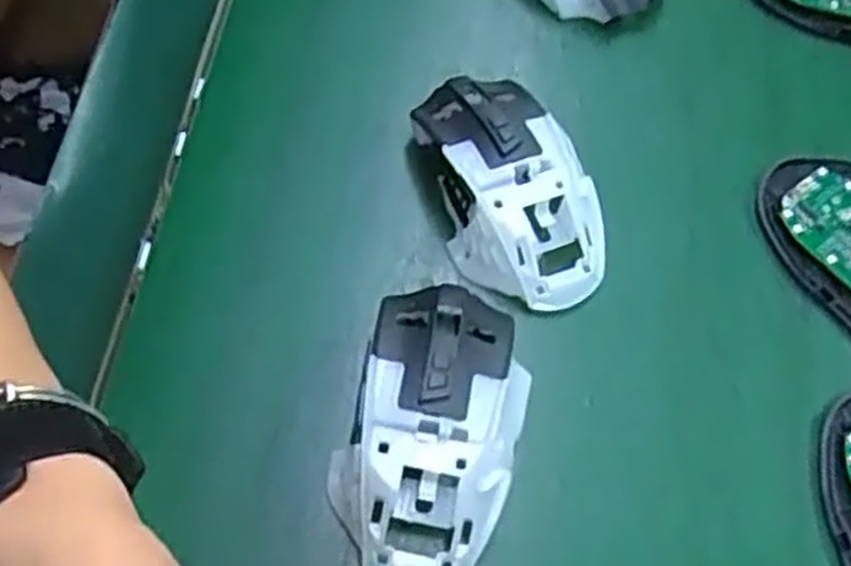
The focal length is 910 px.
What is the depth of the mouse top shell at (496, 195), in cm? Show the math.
Endpoints: (479, 80), (550, 314)
Real size ≈ 10.8 cm
Size in pixels = √((550 - 479)² + (314 - 80)²) = 245 px
Distance from the camera = focal length · real size / size in pixels = 910 · 10.8 / 245 = 40.1 cm
